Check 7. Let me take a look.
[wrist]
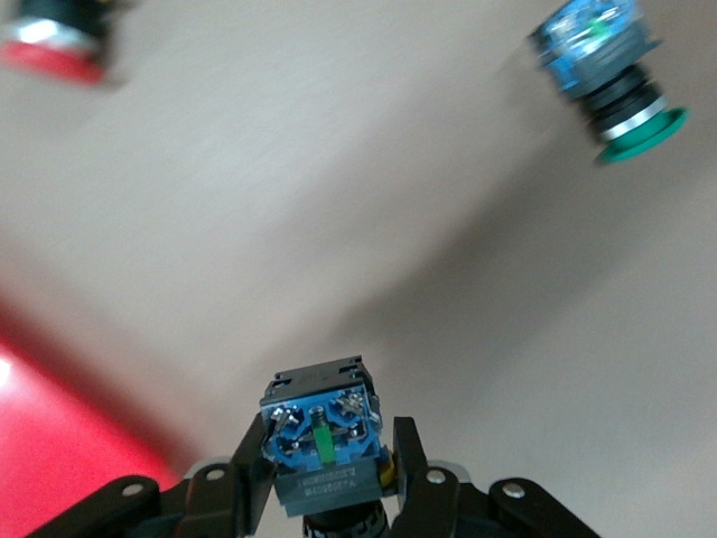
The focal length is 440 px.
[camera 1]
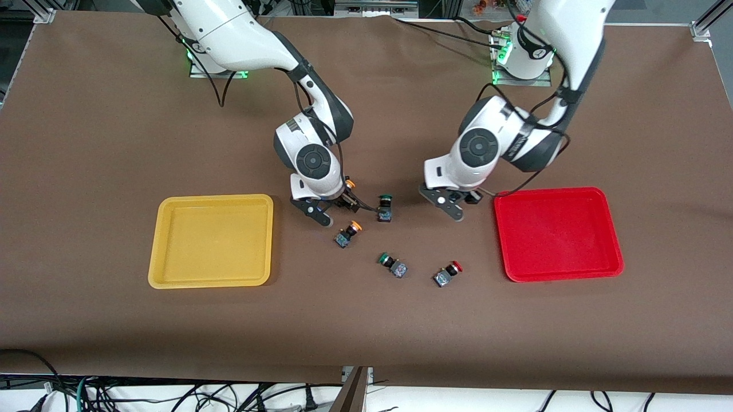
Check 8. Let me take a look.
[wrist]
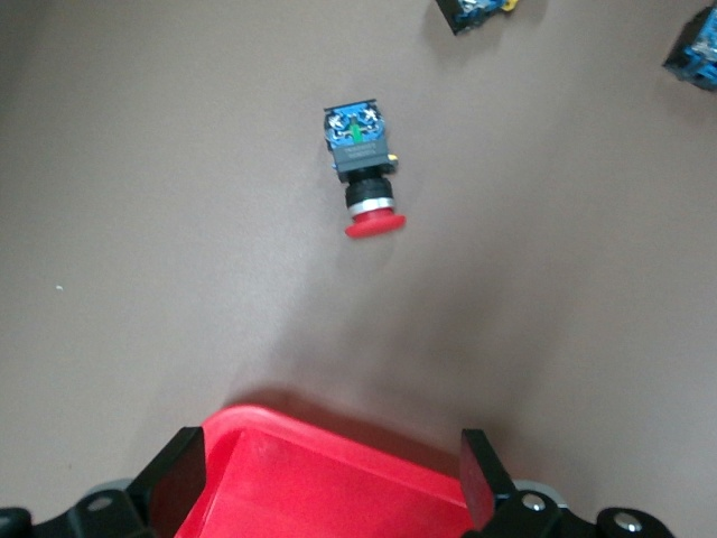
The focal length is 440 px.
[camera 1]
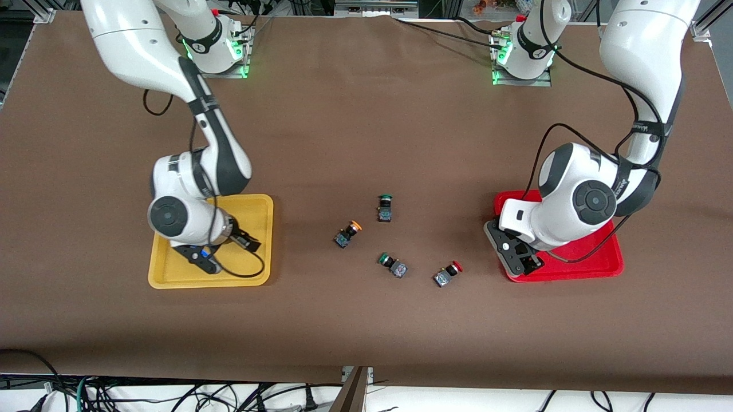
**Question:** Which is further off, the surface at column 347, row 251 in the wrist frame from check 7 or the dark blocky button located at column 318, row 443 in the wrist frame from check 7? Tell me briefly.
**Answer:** The surface at column 347, row 251 in the wrist frame from check 7 is deeper.

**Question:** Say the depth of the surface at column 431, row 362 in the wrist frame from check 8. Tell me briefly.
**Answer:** Close to 292 mm.

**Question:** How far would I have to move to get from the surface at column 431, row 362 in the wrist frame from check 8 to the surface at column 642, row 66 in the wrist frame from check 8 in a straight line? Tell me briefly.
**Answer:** Estimated: 247 mm.

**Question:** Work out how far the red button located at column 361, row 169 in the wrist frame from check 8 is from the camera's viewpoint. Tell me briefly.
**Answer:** Its depth is about 263 mm.

